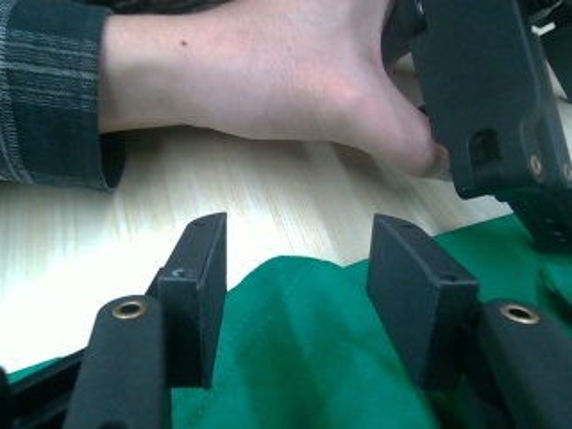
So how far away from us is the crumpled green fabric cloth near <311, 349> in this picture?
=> 11.0 centimeters, roughly.
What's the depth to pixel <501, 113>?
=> 10.6 centimeters from the camera.
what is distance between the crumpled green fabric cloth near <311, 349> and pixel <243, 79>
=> Around 9.3 centimeters, point to point.
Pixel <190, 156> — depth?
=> The depth is 19.5 centimeters.
